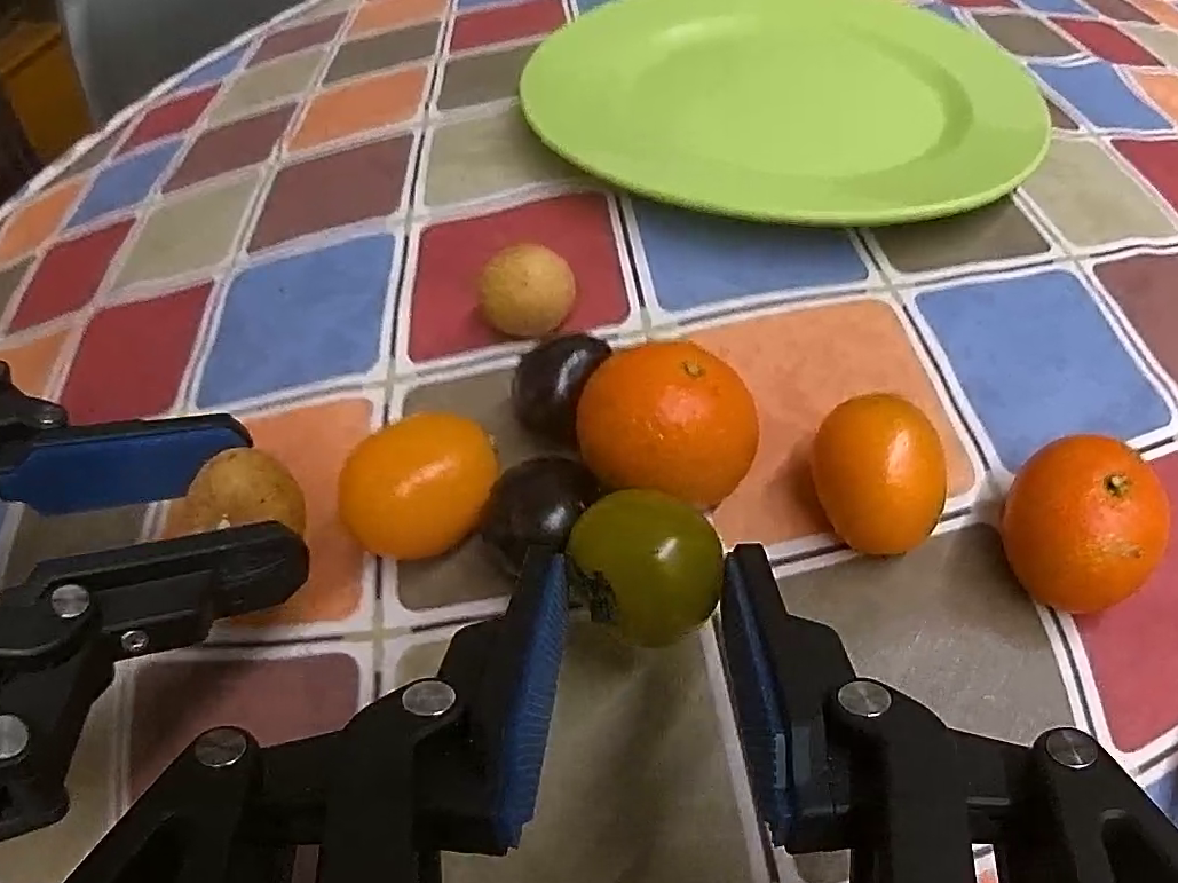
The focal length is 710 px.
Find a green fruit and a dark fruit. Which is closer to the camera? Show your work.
Green fruit: pixel (642, 549), depth: about 11.4 cm
Dark fruit: pixel (553, 373), depth: about 16.6 cm
Depths: 11.4 < 16.6
Closer to the camera: green fruit
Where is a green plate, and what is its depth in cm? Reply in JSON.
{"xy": [763, 100], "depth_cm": 27.7}
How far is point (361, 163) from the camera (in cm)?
27.6
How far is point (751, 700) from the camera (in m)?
0.085
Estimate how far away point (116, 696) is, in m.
0.130
